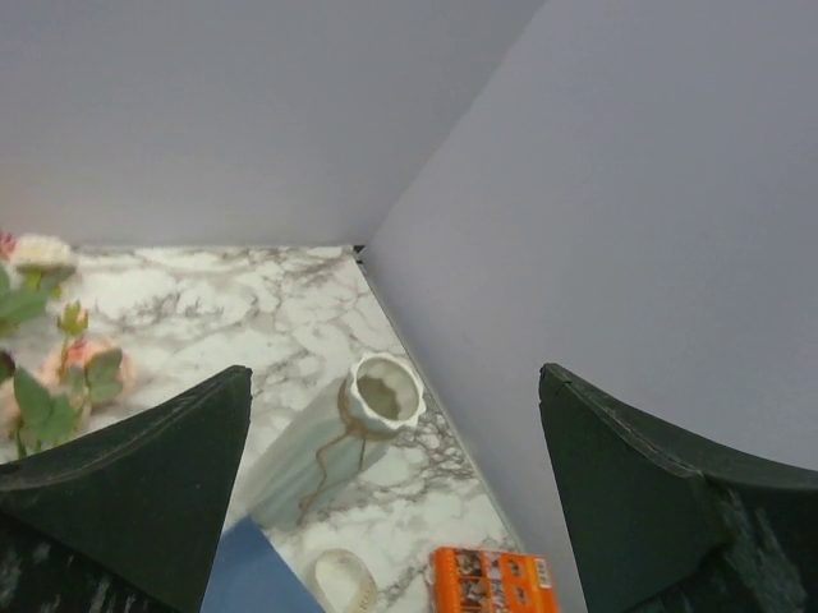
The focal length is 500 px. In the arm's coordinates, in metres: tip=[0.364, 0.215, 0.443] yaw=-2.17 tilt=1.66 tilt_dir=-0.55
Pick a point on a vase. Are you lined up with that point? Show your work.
Vase: at (345, 431)
Spot straight below the gripper: below the picture
Offset right in the picture ≈ 0.074 m
Offset up in the picture ≈ 0.128 m
Picture right, in the arm's axes = (cos(yaw), sin(yaw)) = (cos(-2.17), sin(-2.17)) = (-0.564, -0.826)
Picture up, in the arm's axes = (-sin(yaw), cos(yaw)) = (0.826, -0.564)
Move = offset right * picture right + offset up * picture up = 0.074 * (-0.564, -0.826) + 0.128 * (0.826, -0.564) = (0.064, -0.133) m
Target = tip + move = (0.364, 0.215) + (0.064, -0.133) = (0.428, 0.082) m
Distance to move = sqrt(0.064^2 + (-0.133)^2) = 0.148 m
Lined up (within 0.02 m)? 0.148 >= 0.02, so no
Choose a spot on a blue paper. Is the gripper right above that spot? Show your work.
Blue paper: at (251, 580)
Spot straight below the gripper: below the picture
Offset right in the picture ≈ 0.069 m
Offset up in the picture ≈ 0.070 m
Picture right, in the arm's axes = (cos(yaw), sin(yaw)) = (cos(-2.17), sin(-2.17)) = (-0.564, -0.826)
Picture up, in the arm's axes = (-sin(yaw), cos(yaw)) = (0.826, -0.564)
Move = offset right * picture right + offset up * picture up = 0.069 * (-0.564, -0.826) + 0.070 * (0.826, -0.564) = (0.019, -0.096) m
Target = tip + move = (0.364, 0.215) + (0.019, -0.096) = (0.383, 0.119) m
Distance to move = sqrt(0.019^2 + (-0.096)^2) = 0.098 m
Lined up (within 0.02 m)? 0.098 >= 0.02, so no
